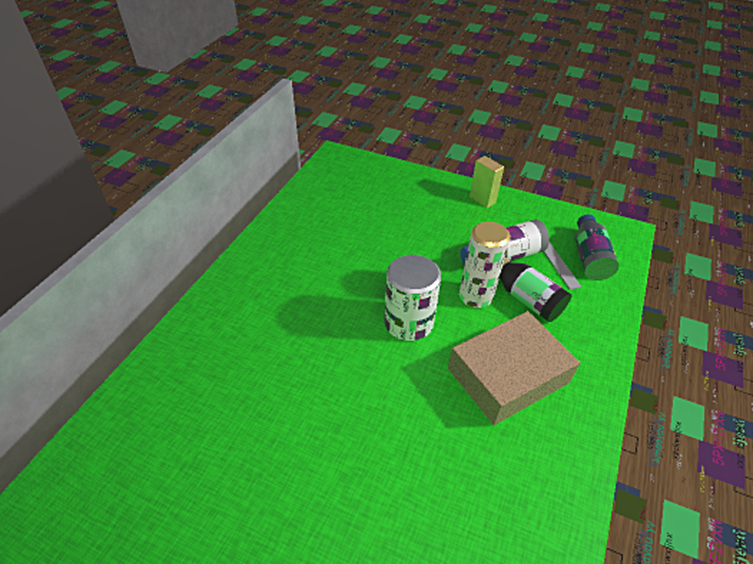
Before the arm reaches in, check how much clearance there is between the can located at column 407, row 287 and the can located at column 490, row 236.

6 centimetres.

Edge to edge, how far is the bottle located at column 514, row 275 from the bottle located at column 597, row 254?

7 centimetres.

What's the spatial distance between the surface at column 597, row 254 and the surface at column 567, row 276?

6 centimetres.

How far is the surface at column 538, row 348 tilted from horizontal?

0°.

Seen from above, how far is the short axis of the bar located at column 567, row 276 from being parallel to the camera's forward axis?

75°.

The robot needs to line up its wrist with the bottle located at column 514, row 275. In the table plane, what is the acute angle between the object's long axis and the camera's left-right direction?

49°.

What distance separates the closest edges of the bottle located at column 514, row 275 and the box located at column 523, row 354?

4 centimetres.

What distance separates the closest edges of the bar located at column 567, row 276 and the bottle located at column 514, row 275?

5 centimetres.

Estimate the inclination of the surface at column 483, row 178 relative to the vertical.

0°.

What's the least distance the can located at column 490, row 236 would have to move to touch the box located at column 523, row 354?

6 centimetres.

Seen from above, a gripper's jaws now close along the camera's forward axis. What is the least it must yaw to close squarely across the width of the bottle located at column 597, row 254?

87°.

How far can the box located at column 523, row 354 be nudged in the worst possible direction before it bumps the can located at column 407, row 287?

6 centimetres.

